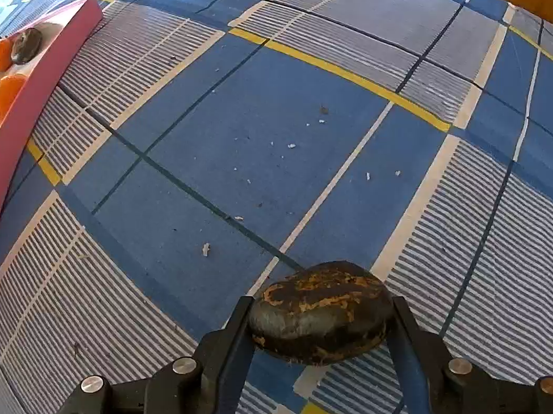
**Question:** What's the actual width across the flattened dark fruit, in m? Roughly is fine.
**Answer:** 0.05

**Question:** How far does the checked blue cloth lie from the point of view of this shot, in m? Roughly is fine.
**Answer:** 0.16

